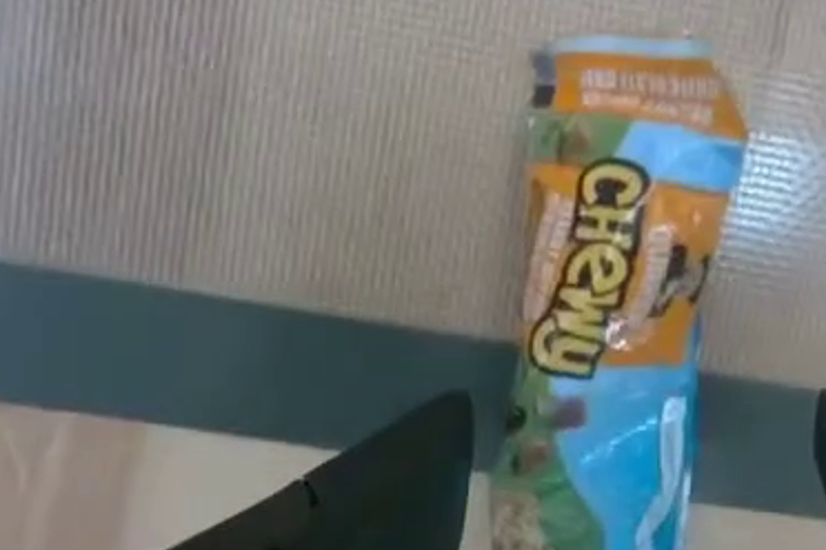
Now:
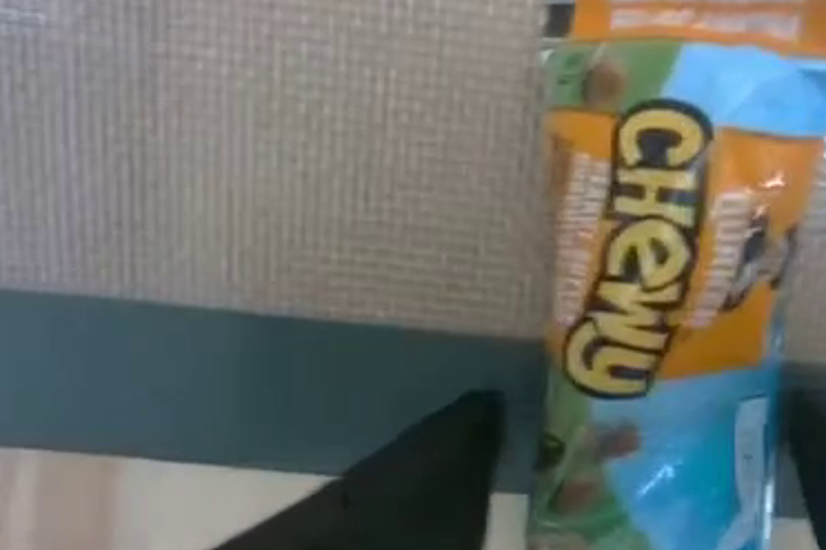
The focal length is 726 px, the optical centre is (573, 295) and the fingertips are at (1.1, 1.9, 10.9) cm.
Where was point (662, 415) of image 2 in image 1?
[604, 396]
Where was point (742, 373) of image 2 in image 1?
[666, 368]
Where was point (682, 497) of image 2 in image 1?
[616, 472]
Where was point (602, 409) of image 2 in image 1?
[558, 386]
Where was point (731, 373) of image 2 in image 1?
[657, 367]
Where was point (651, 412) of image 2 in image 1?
[595, 392]
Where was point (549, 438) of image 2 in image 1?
[515, 408]
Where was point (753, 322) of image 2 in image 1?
[675, 328]
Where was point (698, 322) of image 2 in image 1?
[632, 322]
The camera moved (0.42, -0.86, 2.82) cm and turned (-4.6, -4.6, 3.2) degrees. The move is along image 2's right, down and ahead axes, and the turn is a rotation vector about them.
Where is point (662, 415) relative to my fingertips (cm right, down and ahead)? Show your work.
Same point in image 1: (604, 396)
Lens distortion: small
With the camera's turn undone = (604, 396) rotated by (4.6, 4.6, -3.2) degrees = (666, 334)
Parallax in y = 334 − 415 = -81 px
Pixels from centre = 334 − 295 = 39 px
Depth = (focal length × move down − pixels from centre × move ahead) / parallax = (726 × (-0.86) − 39 × 2.82) / (-81) = (-624.36 − 109.98) / (-81) = -734.34 / (-81) = 9.1 cm
Right of the camera = (x − centre x) × depth / focal length = (662 − 573) × 9.1 / 726 = 1.1 cm
Down from the camera = (y − centre y) × depth / focal length = (415 − 295) × 9.1 / 726 = 1.5 cm
Offset = (right, down, depth) − fingertips = (1.1, 1.5, 9.1) − (1.1, 1.9, 10.9) = (0.0, -0.4, -1.8) cm
If I closed now, would that point be between the fingertips? yes
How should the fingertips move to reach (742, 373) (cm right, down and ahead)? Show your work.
Same point in image 1: (666, 368)
Lens distortion: small
With the camera's turn undone = (666, 368) rotated by (4.6, 4.6, -3.2) degrees = (728, 303)
Parallax in y = 303 − 373 = -70 px
Pixels from centre = 303 − 295 = 8 px
Depth = (focal length × move down − pixels from centre × move ahead) / parallax = (726 × (-0.86) − 8 × 2.82) / (-70) = (-624.36 − 22.56) / (-70) = -646.92 / (-70) = 9.2 cm
Right of the camera = (x − centre x) × depth / focal length = (742 − 573) × 9.2 / 726 = 2.1 cm
Down from the camera = (y − centre y) × depth / focal length = (373 − 295) × 9.2 / 726 = 1.0 cm
Offset = (right, down, depth) − fingertips = (2.1, 1.0, 9.2) − (1.1, 1.9, 10.9) = (1.0, -0.9, -1.7) cm
If I closed now, would that point be between the fingertips? maybe
